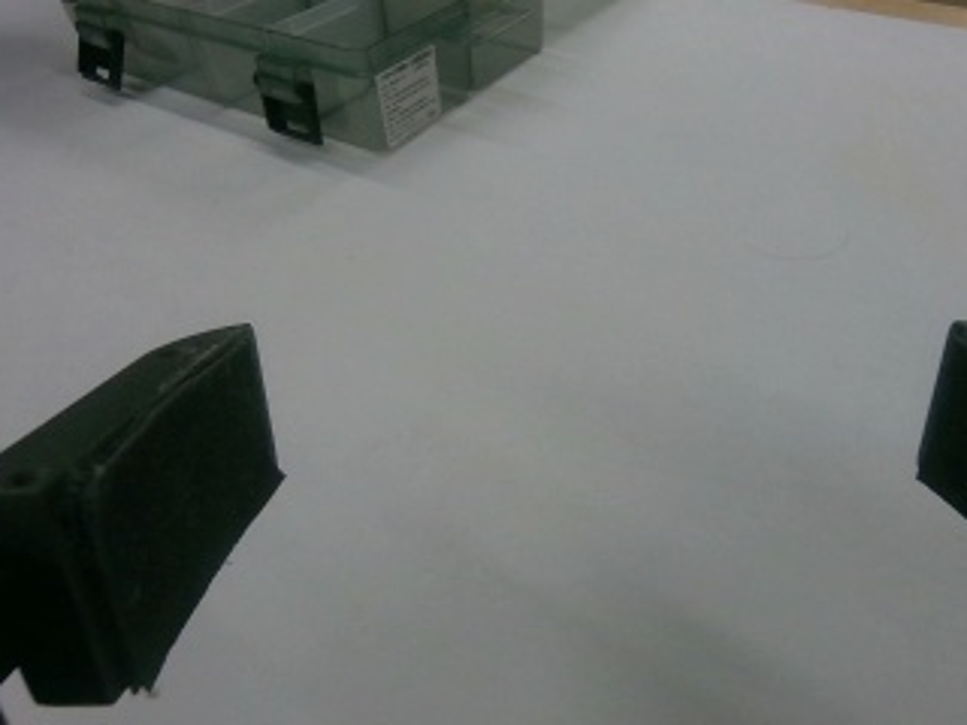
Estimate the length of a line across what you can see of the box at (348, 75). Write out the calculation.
Real size ≈ 19.4 cm
Edge pixels: (83, 75), (503, 75)
Apparent size = 503 - 83 = 420 px
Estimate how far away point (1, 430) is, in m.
0.17
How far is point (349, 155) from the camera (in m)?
0.27
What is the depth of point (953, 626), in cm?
13.2
